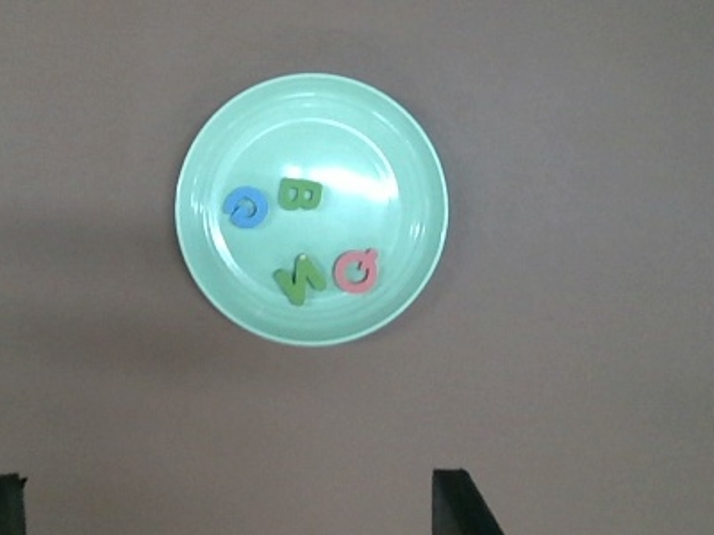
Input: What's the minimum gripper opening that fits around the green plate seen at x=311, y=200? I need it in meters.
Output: 0.197 meters
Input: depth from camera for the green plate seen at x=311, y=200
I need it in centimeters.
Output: 51.8 centimeters
